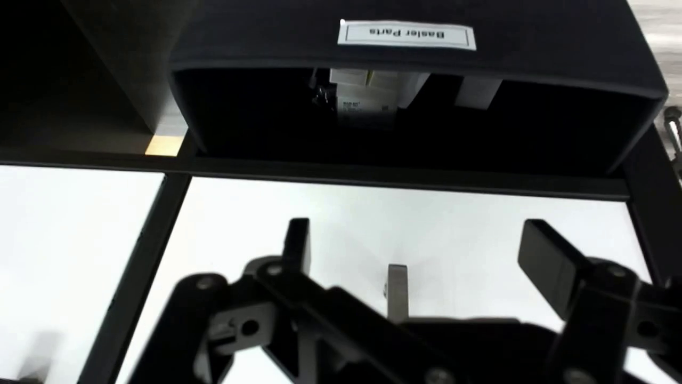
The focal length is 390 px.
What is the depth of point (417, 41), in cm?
25.2
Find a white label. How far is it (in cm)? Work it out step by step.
Pixel: (389, 33)
Opposite edges: (339, 31), (473, 37)
Span in the image = √((473 - 339)² + (37 - 31)²) = 134 px
Actual span ≈ 8.8 cm
Distance from the camera = focal length × actual span / span in the image = 390 × 8.8 / 134 = 25.6 cm
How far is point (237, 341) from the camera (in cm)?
11.4
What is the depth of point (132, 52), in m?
0.670
